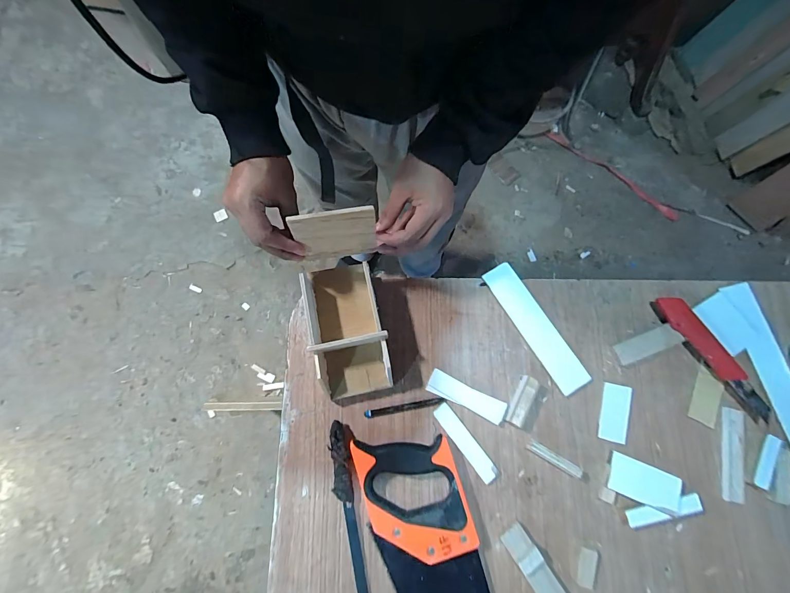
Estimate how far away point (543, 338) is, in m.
0.464
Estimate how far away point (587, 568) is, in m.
0.395
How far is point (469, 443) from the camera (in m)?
0.430
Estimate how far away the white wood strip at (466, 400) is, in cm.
44.3
